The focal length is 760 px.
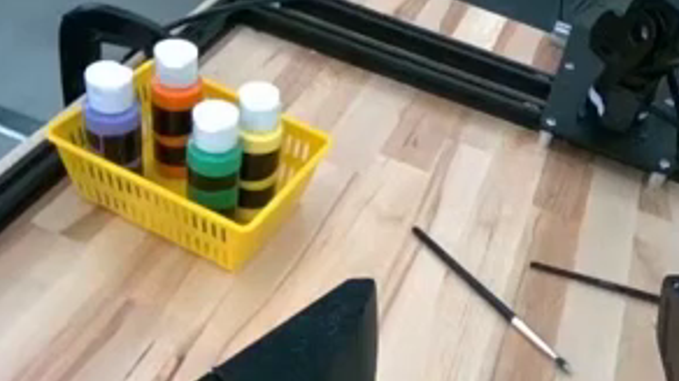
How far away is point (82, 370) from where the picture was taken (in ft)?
1.48

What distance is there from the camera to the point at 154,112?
0.54 metres

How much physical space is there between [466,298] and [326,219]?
4.66 inches

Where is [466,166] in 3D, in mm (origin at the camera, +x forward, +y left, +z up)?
(630, -108, 21)

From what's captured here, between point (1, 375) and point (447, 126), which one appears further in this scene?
point (447, 126)

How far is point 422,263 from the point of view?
21.34 inches

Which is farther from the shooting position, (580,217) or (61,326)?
(580,217)

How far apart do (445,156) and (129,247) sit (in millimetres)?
260

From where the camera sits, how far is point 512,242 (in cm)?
57.0

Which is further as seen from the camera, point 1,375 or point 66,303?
point 66,303

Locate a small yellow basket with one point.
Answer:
(187,156)

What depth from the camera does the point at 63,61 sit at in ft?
2.22

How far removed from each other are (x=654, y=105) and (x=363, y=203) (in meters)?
0.30

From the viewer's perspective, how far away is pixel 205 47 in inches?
27.44

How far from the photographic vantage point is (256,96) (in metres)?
0.49

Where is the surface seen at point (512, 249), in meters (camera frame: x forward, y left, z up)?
(0.563, -0.133, -0.045)

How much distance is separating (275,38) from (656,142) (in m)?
0.37

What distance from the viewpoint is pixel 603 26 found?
0.62m
